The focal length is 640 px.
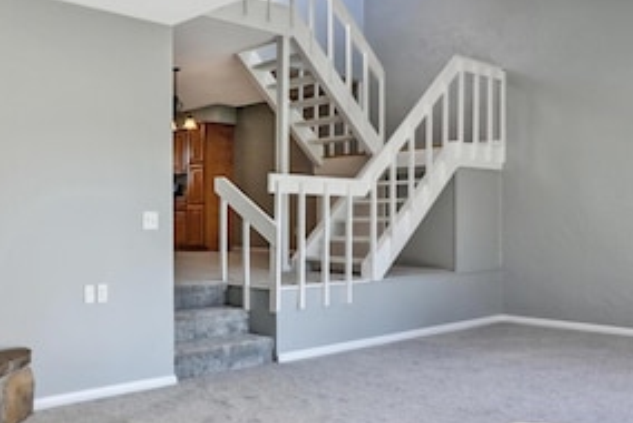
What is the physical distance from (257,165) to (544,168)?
3.49 m

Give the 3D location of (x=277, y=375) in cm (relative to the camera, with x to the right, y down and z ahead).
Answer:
(-30, 116, 456)

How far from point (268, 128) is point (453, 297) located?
3434 mm

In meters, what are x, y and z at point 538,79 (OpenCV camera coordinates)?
(2.17, -1.36, 7.34)

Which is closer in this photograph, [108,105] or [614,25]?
[108,105]

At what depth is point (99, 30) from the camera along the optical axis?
12.4 feet

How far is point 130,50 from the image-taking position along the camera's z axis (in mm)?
3962

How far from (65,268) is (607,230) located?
17.5 feet

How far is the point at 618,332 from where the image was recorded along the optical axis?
22.5 ft

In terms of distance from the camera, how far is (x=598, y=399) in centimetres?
446

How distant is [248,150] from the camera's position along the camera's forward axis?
9004mm

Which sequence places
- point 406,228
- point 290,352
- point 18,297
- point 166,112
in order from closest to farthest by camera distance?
point 18,297 < point 166,112 < point 290,352 < point 406,228

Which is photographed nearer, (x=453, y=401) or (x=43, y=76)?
(x=43, y=76)

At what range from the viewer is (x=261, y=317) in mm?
5026

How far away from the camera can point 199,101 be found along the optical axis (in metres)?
8.26

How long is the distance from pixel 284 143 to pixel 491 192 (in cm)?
257

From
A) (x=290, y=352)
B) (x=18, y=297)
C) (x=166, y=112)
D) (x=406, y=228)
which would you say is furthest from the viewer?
(x=406, y=228)

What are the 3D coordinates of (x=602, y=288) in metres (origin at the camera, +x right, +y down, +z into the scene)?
(2.64, 0.75, 6.97)

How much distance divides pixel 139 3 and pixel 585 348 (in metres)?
4.72

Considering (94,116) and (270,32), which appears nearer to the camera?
(94,116)

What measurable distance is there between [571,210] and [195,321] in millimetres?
4215

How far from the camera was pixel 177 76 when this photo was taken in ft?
23.3

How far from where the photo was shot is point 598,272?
6.99m
